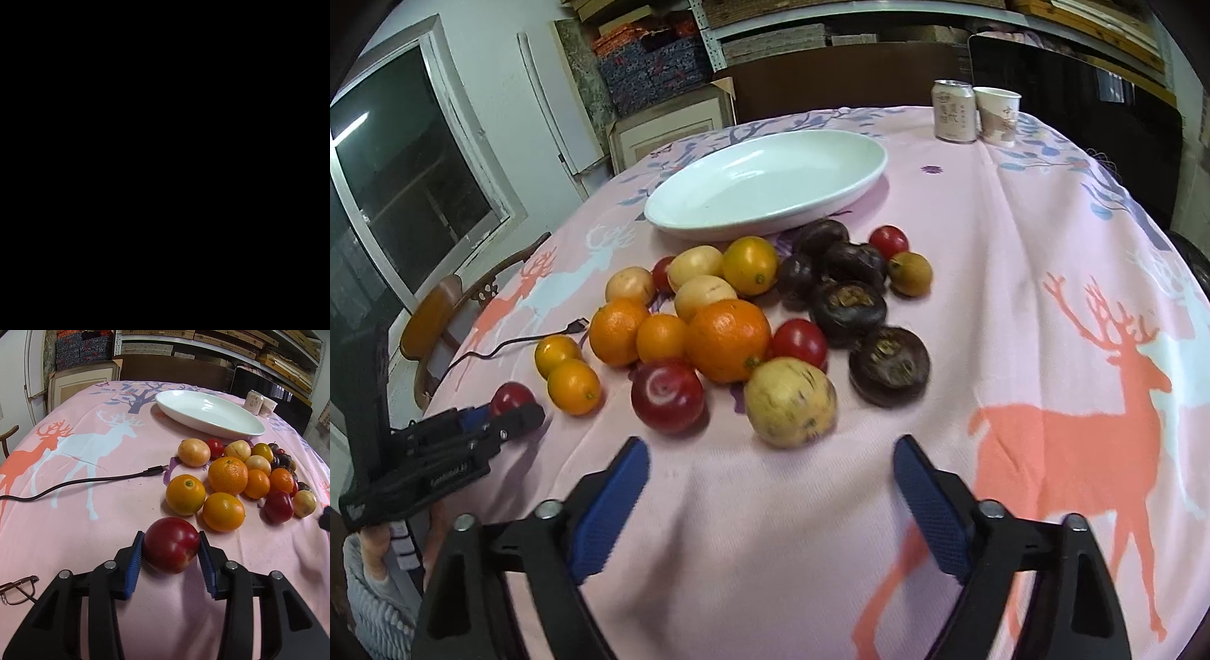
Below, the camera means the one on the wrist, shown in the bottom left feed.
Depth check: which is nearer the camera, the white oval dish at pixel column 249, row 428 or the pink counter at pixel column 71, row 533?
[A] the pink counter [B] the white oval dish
[A] the pink counter
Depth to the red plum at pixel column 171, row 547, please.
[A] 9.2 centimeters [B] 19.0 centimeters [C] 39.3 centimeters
[A] 9.2 centimeters
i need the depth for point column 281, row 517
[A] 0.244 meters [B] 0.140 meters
[B] 0.140 meters
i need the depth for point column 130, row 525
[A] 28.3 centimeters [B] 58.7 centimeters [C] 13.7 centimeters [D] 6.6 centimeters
[C] 13.7 centimeters
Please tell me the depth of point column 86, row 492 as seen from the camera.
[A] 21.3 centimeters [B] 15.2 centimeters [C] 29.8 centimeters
[B] 15.2 centimeters
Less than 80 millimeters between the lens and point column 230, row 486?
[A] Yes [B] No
[B] No
